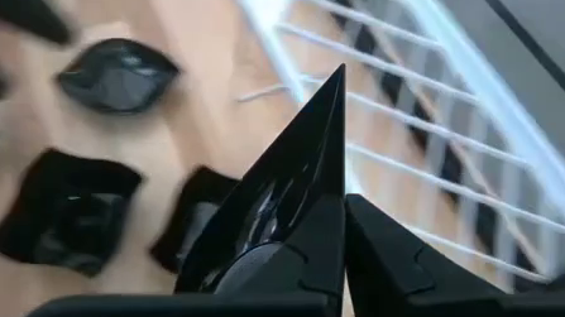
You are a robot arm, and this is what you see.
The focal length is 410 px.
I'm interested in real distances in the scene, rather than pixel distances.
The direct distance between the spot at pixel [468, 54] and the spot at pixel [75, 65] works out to 33 cm.
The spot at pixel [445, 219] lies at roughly 39 cm from the camera.
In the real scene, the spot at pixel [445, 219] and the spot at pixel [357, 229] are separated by 34 cm, point to point.
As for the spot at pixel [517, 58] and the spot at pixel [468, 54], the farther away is the spot at pixel [517, 58].
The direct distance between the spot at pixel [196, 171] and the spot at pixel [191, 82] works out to 10 cm.
